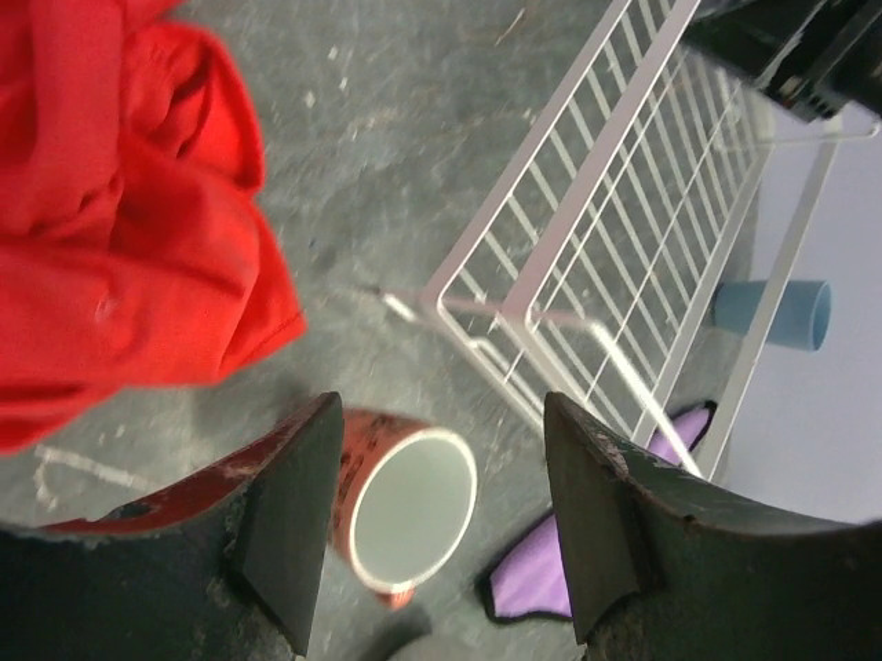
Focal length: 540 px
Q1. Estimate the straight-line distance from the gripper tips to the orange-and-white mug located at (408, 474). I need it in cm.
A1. About 11.4 cm from the orange-and-white mug located at (408, 474).

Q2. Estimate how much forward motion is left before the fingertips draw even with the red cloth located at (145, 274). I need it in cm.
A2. The red cloth located at (145, 274): 4.8 cm.

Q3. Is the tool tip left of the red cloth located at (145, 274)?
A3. No

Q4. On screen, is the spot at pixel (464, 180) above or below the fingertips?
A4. In the photo, the spot at pixel (464, 180) is above the fingertips.

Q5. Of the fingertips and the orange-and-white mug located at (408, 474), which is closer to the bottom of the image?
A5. The orange-and-white mug located at (408, 474) is closer to the bottom edge than the fingertips.

